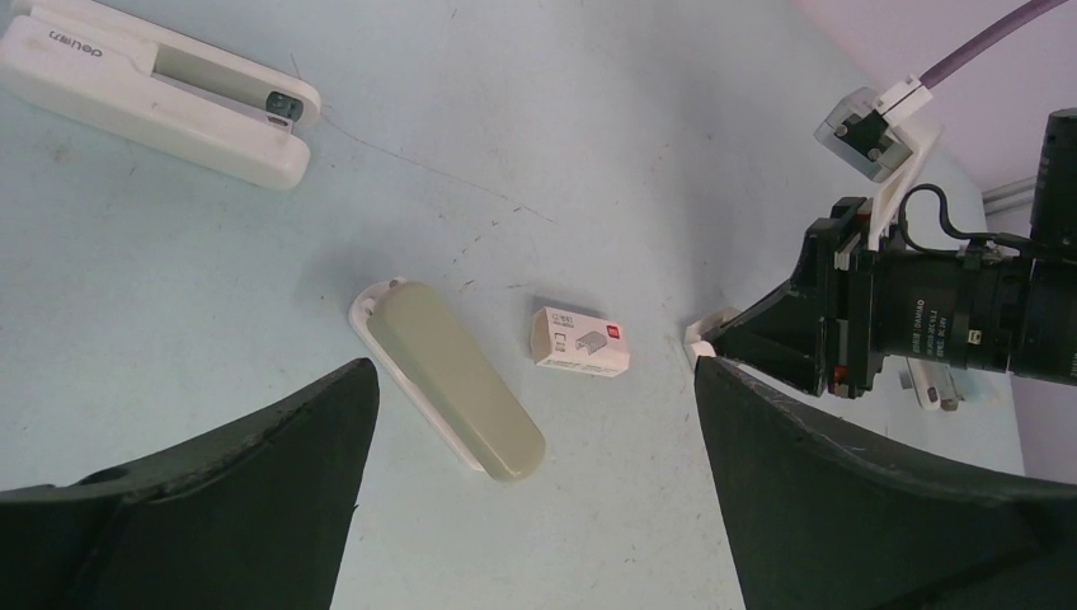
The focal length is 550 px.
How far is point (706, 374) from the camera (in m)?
0.140
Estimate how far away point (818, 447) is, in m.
0.085
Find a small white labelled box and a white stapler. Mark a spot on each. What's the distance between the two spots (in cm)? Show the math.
Small white labelled box: pixel (577, 342), depth ≈ 29.8 cm
White stapler: pixel (95, 64), depth ≈ 19.9 cm
Difference in the image plane ≈ 21.3 cm
Depth difference = 29.8 - 19.9 = 9.9 cm
Distance = √(difference in the image plane² + depth difference²) = √(21.3² + 9.9²) = 23.5 cm
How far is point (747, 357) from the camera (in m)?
0.348
